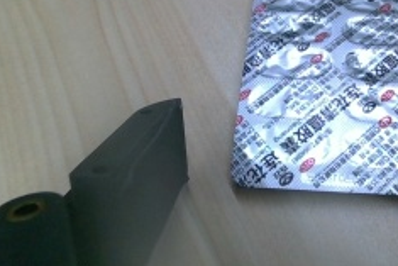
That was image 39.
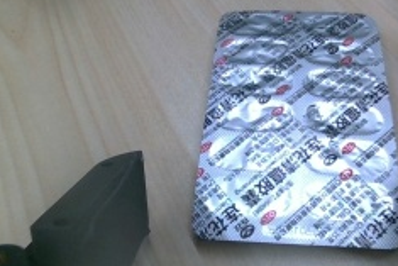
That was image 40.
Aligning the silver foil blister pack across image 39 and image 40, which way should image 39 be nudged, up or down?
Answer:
down
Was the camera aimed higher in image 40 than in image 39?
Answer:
yes
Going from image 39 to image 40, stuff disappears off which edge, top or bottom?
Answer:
bottom
